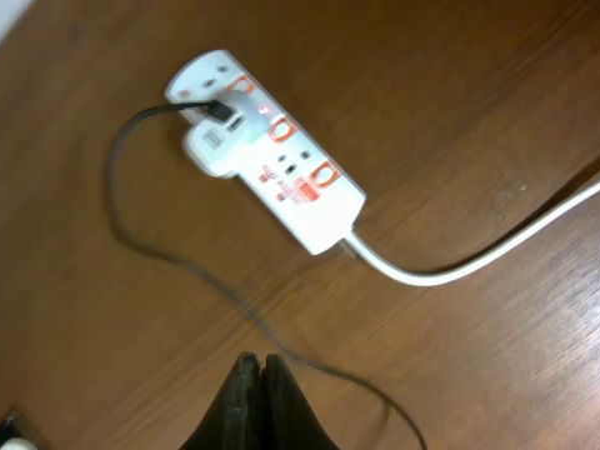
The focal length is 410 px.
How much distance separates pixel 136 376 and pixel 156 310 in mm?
72

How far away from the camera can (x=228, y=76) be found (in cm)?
36.0

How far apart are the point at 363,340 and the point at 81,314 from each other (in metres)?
0.287

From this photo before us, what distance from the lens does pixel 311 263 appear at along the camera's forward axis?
1.230 feet

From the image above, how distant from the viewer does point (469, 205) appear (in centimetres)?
35.8

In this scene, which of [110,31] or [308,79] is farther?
[110,31]

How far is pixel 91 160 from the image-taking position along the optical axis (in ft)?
1.331

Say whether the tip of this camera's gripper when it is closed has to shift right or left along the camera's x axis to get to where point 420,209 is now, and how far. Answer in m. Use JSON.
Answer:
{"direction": "right", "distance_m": 0.112}

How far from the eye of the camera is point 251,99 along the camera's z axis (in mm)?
325

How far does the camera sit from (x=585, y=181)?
0.346 metres

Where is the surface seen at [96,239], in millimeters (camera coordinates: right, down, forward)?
(-211, 15, 404)

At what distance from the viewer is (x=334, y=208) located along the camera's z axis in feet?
1.140

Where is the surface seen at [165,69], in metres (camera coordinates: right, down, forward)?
(-0.135, -0.157, 0.396)

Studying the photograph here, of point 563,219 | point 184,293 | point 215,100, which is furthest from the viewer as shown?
point 184,293

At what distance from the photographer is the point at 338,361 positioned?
1.217 feet

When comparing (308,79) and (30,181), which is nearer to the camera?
(308,79)

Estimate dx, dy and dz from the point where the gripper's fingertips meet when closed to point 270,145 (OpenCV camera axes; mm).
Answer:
(-17, -104, 258)

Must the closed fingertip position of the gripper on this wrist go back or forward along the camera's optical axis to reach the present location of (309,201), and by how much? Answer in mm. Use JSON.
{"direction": "forward", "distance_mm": 254}

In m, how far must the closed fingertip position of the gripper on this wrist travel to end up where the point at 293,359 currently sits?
0.296

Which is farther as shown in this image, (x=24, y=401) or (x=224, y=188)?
(x=24, y=401)

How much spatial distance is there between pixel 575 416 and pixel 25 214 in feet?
1.811

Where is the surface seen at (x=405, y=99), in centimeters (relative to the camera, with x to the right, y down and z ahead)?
(9.2, -11.1, 36.6)

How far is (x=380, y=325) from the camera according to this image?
367mm

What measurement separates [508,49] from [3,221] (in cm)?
52.7

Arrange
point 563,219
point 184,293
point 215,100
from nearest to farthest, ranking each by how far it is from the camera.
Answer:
point 215,100 < point 563,219 < point 184,293

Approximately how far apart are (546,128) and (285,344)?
0.950 ft
